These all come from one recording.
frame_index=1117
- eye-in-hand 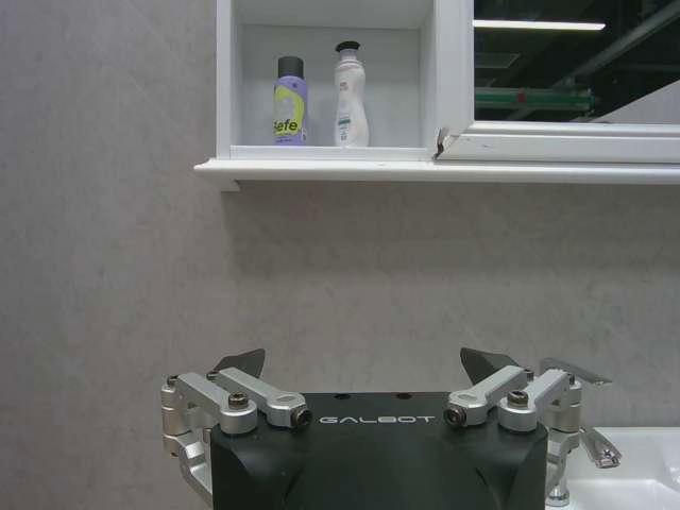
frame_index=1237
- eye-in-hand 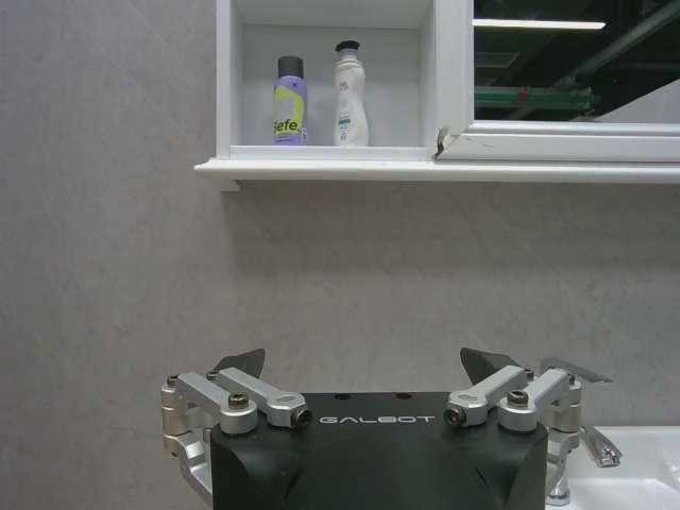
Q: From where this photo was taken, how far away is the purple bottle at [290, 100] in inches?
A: 21.1 inches.
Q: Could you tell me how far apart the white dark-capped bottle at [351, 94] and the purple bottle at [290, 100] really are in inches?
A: 3.2 inches.
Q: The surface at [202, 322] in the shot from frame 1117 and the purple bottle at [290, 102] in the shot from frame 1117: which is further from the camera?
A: The surface at [202, 322] in the shot from frame 1117.
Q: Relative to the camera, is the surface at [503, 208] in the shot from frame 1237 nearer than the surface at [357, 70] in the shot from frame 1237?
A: No.
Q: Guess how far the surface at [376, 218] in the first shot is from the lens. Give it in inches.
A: 24.8 inches.
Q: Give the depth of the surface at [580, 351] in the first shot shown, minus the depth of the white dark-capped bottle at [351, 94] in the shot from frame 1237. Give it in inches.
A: 3.9 inches.
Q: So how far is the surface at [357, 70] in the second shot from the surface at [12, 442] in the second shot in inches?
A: 28.8 inches.
